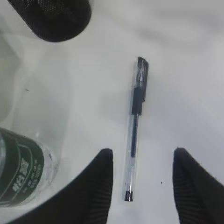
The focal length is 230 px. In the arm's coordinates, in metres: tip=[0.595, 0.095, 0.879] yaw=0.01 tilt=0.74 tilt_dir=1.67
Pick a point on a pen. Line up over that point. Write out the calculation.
Pen: pixel (135, 126)
Where the gripper would land: (150, 177)
Error right in the picture ≈ -0.015 m
Error up in the picture ≈ 0.050 m
Picture right, in the arm's axes = (cos(yaw), sin(yaw)) = (cos(0.01), sin(0.01)) = (1.000, 0.010)
Picture up, in the arm's axes = (-sin(yaw), cos(yaw)) = (-0.010, 1.000)
Move = error right · picture right + error up · picture up = -0.015 · (1.000, 0.010) + 0.050 · (-0.010, 1.000) = (-0.015, 0.050) m
Goal = tip + move = (0.595, 0.095) + (-0.015, 0.050) = (0.580, 0.145) m
Distance to move = √((-0.015)² + 0.050²) = 0.052 m
Already lined up (within 0.02 m)? 0.052 ≥ 0.02, so no
